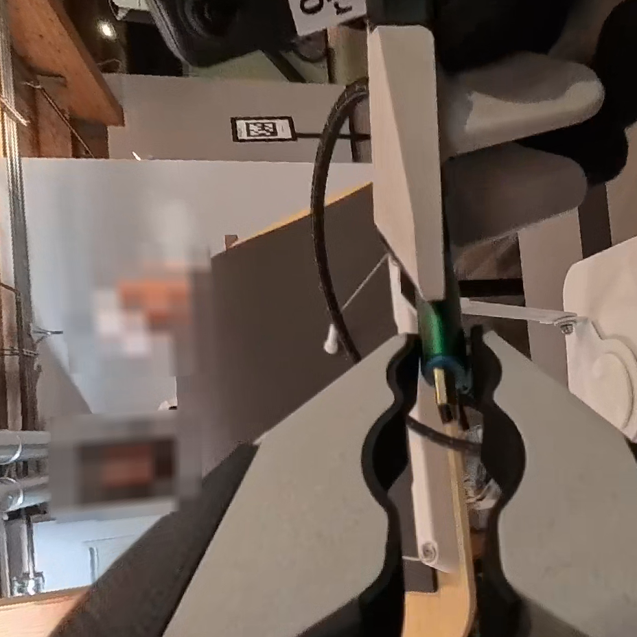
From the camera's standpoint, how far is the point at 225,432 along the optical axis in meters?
0.501

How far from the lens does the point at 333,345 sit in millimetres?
414

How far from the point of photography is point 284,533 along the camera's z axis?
0.254 ft

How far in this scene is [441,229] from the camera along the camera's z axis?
0.123m

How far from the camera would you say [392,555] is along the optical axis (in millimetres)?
71

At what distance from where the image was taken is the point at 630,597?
57 millimetres

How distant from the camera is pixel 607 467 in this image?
78mm

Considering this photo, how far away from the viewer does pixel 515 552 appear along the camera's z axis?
0.067m
